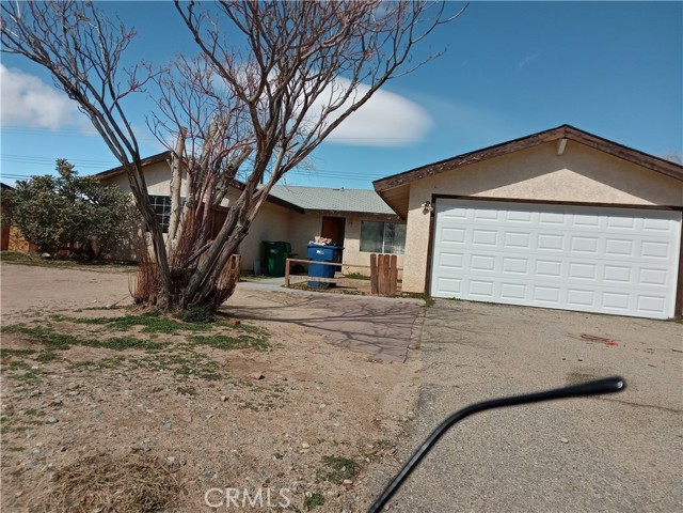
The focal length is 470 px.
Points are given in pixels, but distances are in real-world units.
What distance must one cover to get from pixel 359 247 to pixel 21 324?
15.6 m

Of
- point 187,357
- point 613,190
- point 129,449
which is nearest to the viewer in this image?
point 129,449

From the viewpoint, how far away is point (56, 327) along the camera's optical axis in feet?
19.0

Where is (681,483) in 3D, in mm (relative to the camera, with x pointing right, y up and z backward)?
(2258, -1507, -3125)

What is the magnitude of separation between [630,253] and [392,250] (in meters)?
10.3

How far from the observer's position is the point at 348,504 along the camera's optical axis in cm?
264

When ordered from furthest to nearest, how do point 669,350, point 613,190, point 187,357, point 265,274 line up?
1. point 265,274
2. point 613,190
3. point 669,350
4. point 187,357

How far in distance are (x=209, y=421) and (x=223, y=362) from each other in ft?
5.17

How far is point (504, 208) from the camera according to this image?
11750 mm

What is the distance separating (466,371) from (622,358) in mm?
2834

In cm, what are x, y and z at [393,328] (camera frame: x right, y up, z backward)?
(88, -123, -801)

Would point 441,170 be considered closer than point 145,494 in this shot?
No

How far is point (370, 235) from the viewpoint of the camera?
20547mm

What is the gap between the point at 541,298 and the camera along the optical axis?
11.5 m

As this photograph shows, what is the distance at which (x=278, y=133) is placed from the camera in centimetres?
682

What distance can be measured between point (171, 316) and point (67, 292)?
3486 mm

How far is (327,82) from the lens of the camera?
25.1 feet

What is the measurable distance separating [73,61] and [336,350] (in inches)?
217

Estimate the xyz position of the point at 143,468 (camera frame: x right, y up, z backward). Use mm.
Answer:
(-1129, -1209, -2684)

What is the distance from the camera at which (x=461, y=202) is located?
12.0 meters

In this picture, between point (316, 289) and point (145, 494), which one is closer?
point (145, 494)

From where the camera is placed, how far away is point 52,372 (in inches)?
160

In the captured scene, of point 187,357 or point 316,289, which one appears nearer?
point 187,357
